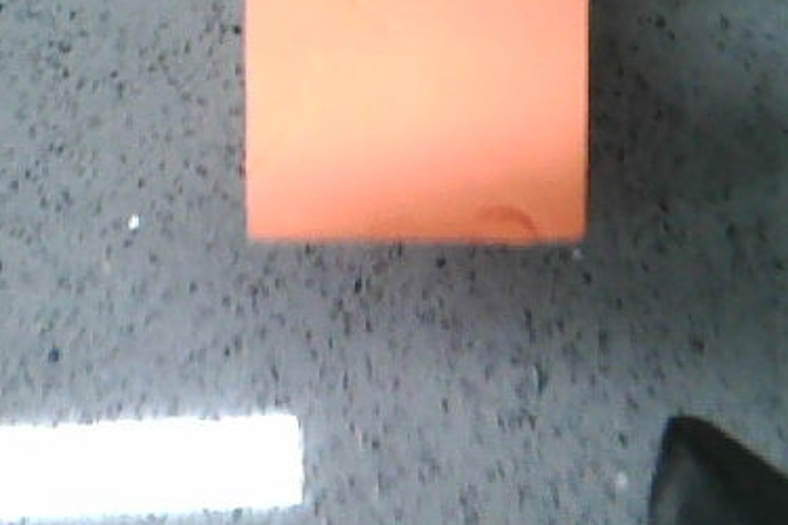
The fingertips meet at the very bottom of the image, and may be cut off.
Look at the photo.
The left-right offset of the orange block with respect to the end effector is 14 millimetres to the right.
